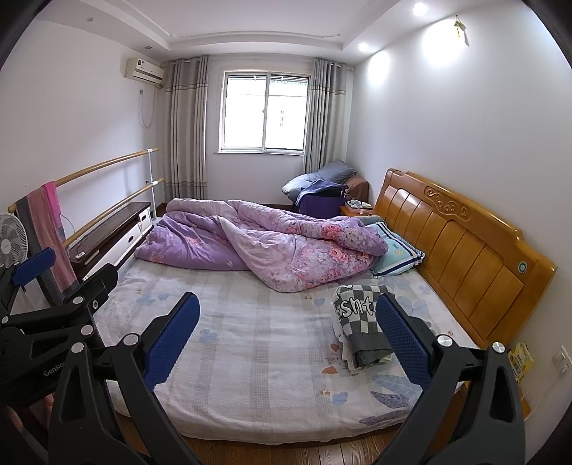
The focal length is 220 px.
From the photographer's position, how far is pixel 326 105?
9.383ft

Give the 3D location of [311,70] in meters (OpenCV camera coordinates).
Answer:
(0.429, -2.499, 2.647)

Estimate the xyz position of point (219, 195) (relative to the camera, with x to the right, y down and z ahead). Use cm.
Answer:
(-100.3, -63.2, 336.1)

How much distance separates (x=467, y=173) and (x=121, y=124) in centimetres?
333.5

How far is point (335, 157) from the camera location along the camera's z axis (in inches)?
129.27

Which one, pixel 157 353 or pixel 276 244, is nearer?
pixel 157 353

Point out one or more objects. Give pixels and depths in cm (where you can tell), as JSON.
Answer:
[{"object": "rumpled purple floral quilt", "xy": [265, 243], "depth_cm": 124.7}, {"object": "carved wooden headboard", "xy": [461, 247], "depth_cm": 96.2}, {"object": "double bed", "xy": [272, 365], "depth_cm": 69.4}, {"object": "window", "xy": [265, 111]}, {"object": "pillow", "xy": [397, 254], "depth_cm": 129.5}, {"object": "wall air conditioner", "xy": [144, 72], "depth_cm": 180.9}]

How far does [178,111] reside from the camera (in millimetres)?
2662

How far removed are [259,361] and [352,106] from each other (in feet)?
11.386

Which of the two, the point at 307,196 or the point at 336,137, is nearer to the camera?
the point at 307,196

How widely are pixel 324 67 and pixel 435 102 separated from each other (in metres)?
2.122

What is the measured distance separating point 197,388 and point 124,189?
2.548 metres

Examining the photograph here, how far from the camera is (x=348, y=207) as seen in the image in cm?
238.3

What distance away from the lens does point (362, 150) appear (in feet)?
8.653

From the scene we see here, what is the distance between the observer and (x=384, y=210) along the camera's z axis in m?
1.885

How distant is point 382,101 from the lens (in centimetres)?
198.0

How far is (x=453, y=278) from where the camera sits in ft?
3.207

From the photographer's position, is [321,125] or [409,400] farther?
[321,125]
